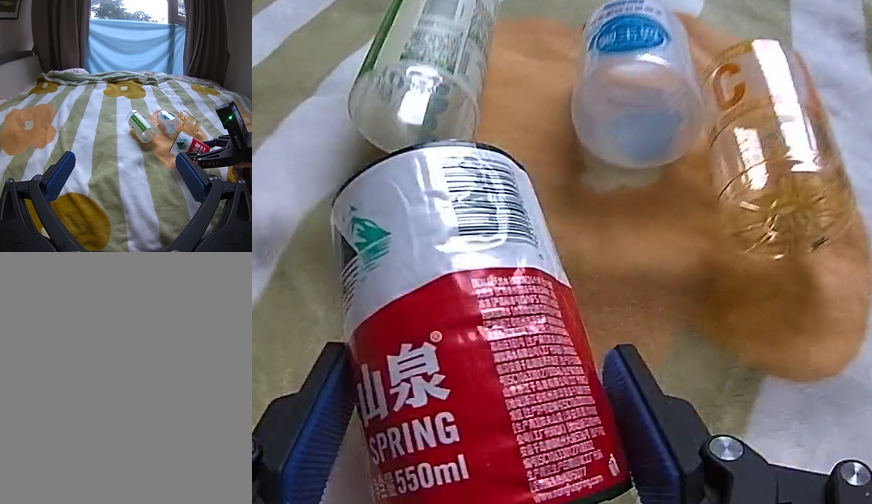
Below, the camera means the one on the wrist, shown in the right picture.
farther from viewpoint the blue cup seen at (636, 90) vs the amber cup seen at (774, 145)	the blue cup
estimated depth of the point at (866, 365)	17.2 centimetres
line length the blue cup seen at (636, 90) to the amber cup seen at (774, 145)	6.4 centimetres
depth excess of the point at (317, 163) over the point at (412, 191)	11.7 centimetres
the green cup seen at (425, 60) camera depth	18.6 centimetres
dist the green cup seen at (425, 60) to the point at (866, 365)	23.1 centimetres
